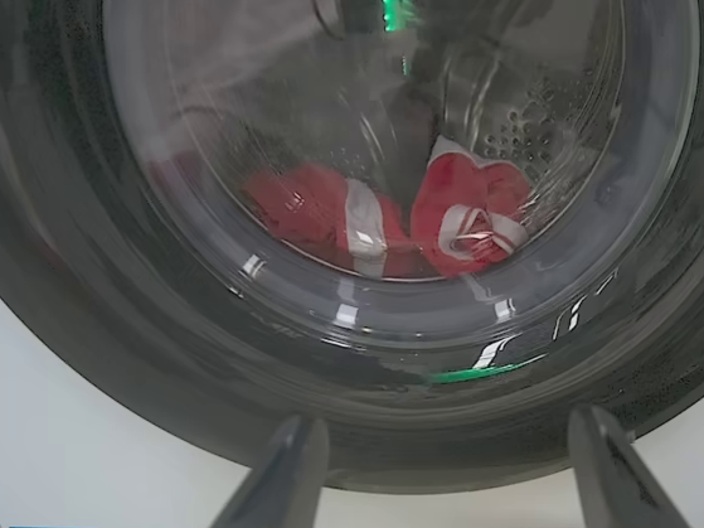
How far would I have to move to get from the point at (13, 476) to the point at (11, 522) in a straight line? (in centimeters) Tell me briefly.
=> ~4.8 cm
Determine whether the point at (237, 1) or the point at (369, 279) is closer to the camera. Tell me briefly.
=> Looks like the point at (237, 1).
how far away is the point at (402, 264) from the camera in this shot
(in centimeters) Tell me briefly.
=> Roughly 42.9 cm.
Tell me the distance between the camera and the point at (615, 272). (in centimeters) Tell me briefly.
=> Depth: 34.2 cm.
How far is the point at (11, 522) from me, looking through this camera? (in centimeters) Tell me briefly.
=> Depth: 46.8 cm.
